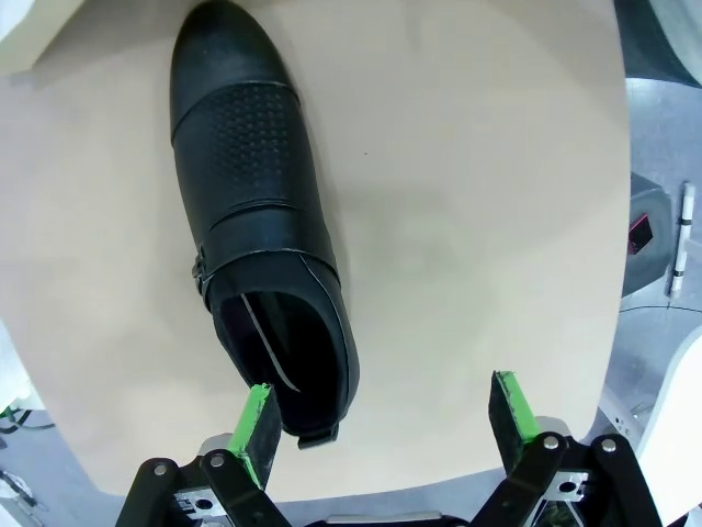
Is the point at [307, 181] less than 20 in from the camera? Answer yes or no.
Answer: Yes.
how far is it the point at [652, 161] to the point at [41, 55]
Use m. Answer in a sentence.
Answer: A string stretched from the point at [652, 161] to the point at [41, 55] would measure 1.625 m.
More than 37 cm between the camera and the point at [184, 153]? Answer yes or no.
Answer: No.
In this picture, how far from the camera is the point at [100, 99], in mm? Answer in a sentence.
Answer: The camera is separated from the point at [100, 99] by 229 mm.
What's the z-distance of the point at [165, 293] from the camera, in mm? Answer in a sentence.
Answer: The estimated depth of the point at [165, 293] from the camera is 287 mm.
